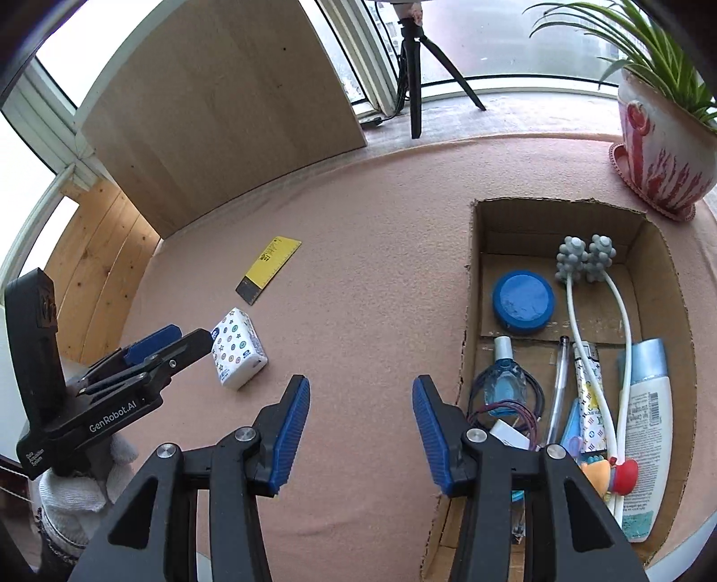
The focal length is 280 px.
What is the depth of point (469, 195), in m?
0.264
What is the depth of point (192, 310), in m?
0.363
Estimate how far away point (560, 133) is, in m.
0.252
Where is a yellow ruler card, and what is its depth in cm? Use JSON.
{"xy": [282, 247], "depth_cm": 33.5}
